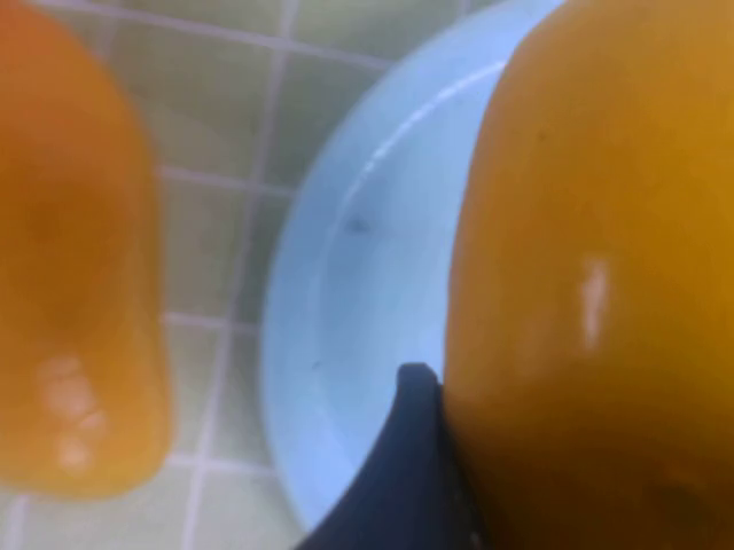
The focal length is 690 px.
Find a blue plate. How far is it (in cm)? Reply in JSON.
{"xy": [345, 311], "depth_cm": 19.4}
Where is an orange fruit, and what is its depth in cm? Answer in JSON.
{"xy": [69, 264], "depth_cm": 13.7}
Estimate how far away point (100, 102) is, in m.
0.139
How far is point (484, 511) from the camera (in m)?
0.090
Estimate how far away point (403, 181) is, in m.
0.191
